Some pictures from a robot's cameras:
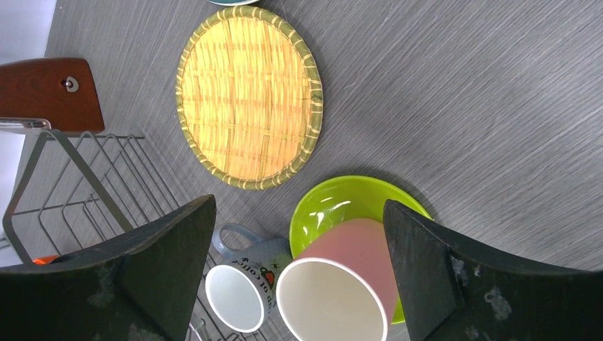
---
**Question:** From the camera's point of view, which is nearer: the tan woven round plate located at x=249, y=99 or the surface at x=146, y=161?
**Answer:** the tan woven round plate located at x=249, y=99

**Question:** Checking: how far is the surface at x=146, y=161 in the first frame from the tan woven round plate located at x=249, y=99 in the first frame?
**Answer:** 20.9 centimetres

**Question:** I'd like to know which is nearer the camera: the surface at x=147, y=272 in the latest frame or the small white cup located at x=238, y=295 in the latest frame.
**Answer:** the surface at x=147, y=272 in the latest frame

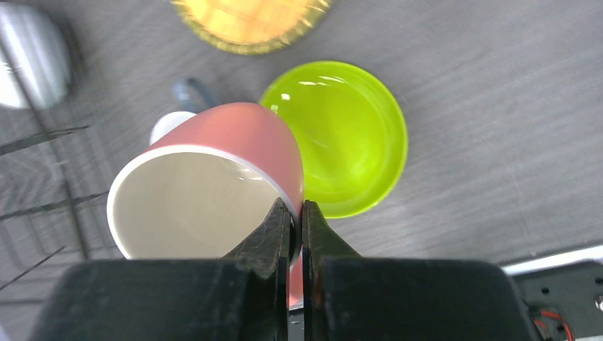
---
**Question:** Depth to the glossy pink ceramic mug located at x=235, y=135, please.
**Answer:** 12.6 centimetres

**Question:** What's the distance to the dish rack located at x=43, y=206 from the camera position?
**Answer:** 47.1 centimetres

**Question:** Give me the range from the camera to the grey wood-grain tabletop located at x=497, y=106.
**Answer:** 26.0 centimetres

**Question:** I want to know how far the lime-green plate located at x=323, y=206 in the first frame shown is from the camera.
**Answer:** 30.5 centimetres

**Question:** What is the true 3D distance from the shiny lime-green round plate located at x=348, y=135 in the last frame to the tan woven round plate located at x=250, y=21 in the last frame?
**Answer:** 14.4 centimetres

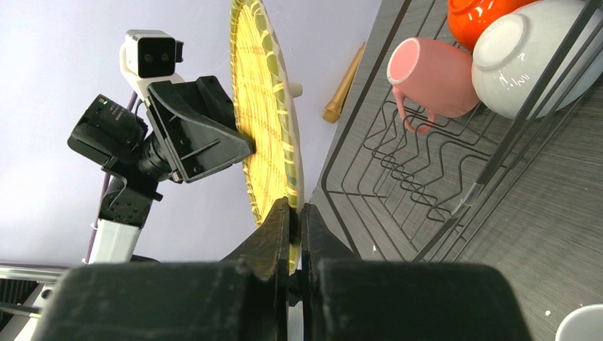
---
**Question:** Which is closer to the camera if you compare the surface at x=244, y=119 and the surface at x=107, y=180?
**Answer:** the surface at x=244, y=119

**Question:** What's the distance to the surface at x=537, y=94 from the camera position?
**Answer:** 23.5 centimetres

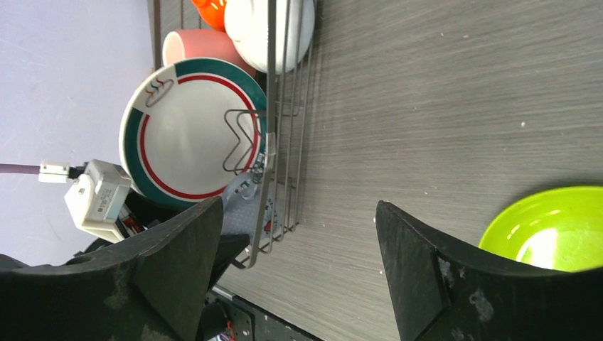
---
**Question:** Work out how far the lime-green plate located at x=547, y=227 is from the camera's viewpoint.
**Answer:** 24.3 centimetres

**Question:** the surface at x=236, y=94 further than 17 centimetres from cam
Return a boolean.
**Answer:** true

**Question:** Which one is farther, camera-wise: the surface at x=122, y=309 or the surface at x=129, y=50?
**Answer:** the surface at x=129, y=50

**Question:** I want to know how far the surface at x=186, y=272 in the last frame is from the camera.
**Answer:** 10.6 centimetres

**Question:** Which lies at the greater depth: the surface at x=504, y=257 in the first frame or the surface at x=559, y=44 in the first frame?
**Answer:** the surface at x=559, y=44 in the first frame

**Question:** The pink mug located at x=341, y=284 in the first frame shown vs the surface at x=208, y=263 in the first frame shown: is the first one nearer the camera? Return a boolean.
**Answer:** true

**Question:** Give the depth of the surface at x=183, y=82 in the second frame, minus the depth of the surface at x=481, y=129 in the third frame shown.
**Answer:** -12.8 centimetres

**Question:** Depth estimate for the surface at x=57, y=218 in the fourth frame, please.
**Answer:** 67.0 centimetres

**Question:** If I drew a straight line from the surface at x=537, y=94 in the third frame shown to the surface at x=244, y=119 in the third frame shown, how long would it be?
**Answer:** 23.1 centimetres

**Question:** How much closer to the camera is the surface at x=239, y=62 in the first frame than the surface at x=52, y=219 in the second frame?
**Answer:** 16.1 centimetres

